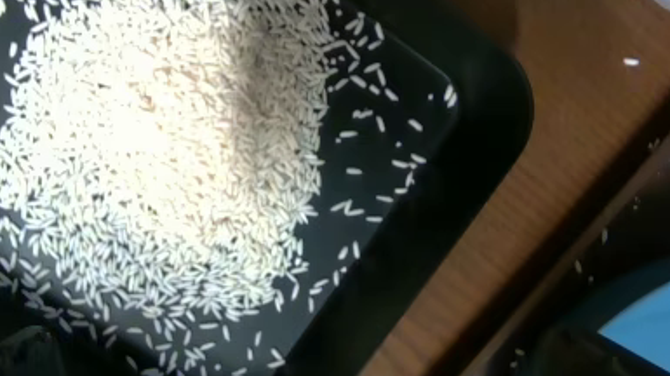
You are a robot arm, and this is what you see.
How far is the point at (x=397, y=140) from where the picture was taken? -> around 22.0 centimeters
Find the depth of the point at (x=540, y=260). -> around 24.3 centimeters
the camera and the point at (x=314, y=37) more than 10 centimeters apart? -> yes
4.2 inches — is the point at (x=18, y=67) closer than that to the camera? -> no
